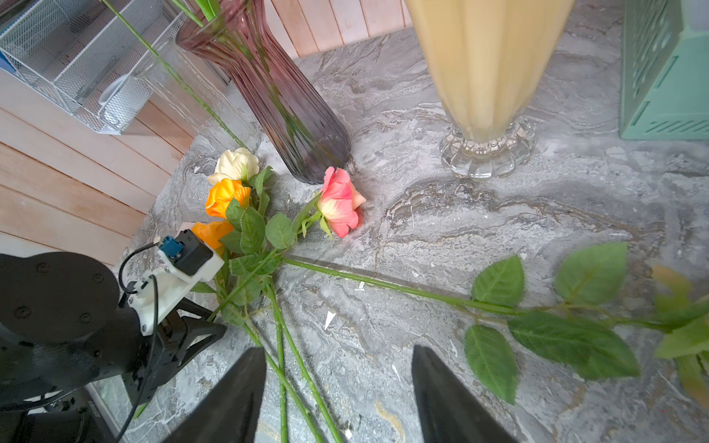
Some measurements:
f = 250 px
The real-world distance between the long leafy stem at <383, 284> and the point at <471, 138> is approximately 0.168 meters.
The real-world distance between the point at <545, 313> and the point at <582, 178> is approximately 0.129 meters.
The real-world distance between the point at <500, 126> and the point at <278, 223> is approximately 0.250 meters.
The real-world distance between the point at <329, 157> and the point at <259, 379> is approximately 0.285 meters.
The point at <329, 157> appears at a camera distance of 0.342 meters.
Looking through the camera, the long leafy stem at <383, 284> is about 0.267 meters away.
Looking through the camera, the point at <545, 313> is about 0.190 meters away.
